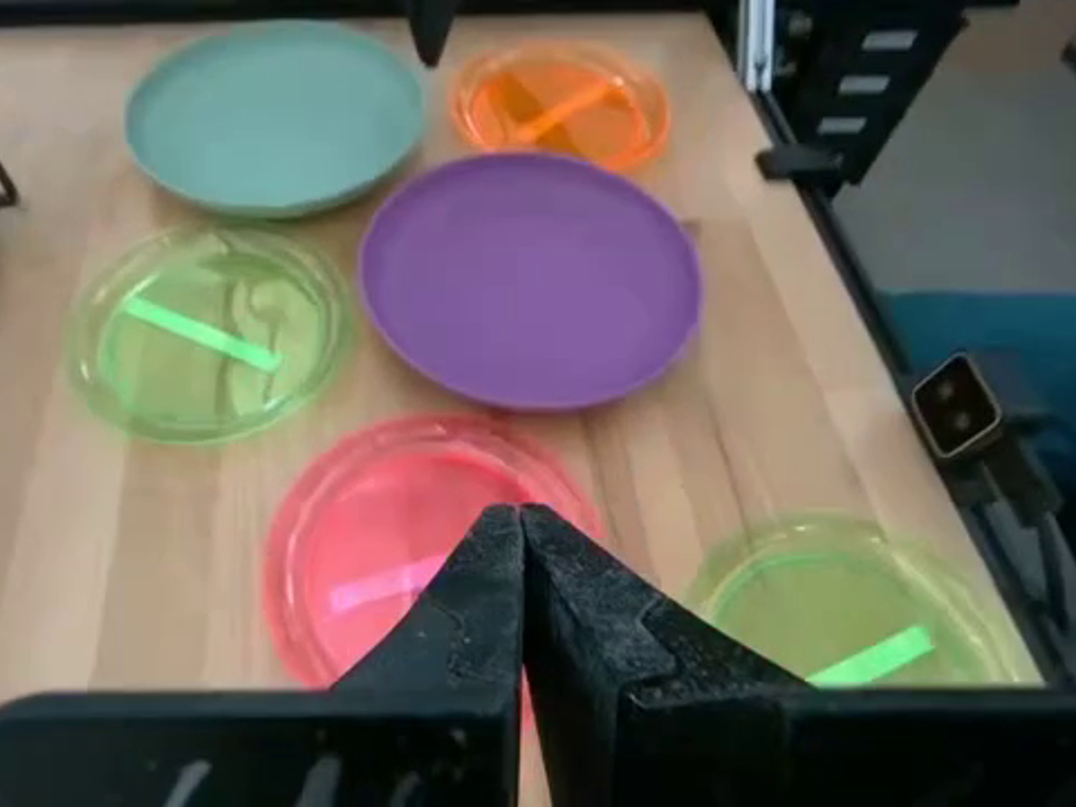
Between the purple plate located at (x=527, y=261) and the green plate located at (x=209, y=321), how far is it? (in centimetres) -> 19.0 cm
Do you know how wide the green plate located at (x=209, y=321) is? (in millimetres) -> 153 mm
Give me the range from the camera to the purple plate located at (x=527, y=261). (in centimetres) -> 43.9 cm
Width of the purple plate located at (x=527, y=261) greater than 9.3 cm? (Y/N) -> Y
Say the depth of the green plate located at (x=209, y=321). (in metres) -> 0.411 m
